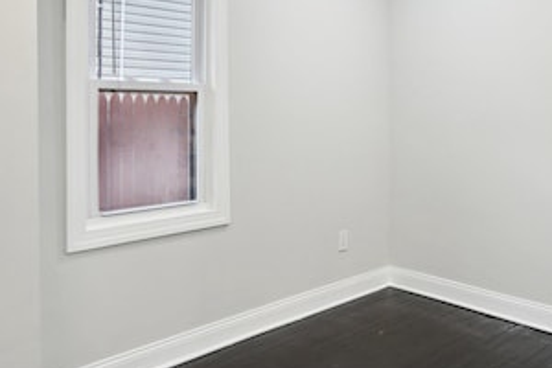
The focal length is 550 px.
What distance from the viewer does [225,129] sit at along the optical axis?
3.05m

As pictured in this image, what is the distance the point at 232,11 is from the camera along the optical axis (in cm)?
303

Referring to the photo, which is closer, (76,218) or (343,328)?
(76,218)

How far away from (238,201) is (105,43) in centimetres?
111

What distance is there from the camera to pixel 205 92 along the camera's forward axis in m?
3.03

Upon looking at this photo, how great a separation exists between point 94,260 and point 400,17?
264cm

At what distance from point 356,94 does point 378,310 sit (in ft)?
4.79

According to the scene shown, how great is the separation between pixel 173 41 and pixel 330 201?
1.47 meters

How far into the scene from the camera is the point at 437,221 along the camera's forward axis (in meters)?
3.79

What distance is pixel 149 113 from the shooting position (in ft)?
9.53

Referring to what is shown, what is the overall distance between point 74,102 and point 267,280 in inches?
60.7

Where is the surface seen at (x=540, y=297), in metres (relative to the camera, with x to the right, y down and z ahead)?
(1.60, 0.68, 3.28)

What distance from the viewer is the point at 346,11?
11.9ft

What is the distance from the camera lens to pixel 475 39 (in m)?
3.43

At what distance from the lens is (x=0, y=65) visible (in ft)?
5.48

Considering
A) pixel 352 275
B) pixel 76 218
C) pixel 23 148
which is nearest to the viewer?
pixel 23 148

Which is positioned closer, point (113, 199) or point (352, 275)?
point (113, 199)

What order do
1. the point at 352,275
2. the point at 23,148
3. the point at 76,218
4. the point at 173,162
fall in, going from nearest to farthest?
1. the point at 23,148
2. the point at 76,218
3. the point at 173,162
4. the point at 352,275

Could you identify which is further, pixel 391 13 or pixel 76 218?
pixel 391 13

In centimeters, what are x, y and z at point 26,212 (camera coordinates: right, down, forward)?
(-77, 8, 177)

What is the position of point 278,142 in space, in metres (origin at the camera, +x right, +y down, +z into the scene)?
(0.03, -0.26, 3.33)

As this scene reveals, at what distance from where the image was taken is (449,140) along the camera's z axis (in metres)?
3.65

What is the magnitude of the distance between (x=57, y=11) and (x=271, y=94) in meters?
1.27
